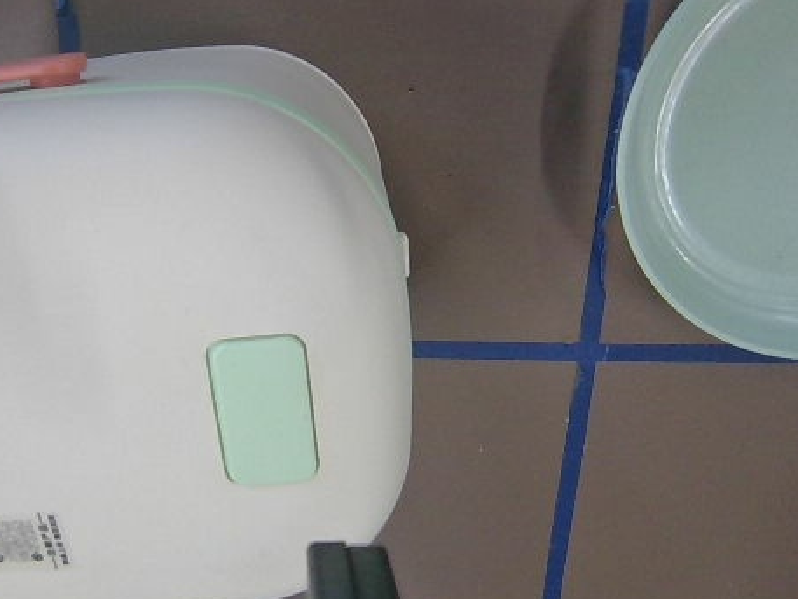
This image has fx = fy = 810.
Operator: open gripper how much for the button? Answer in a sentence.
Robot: A grasp on the button requires a jaw opening of about 0.026 m.
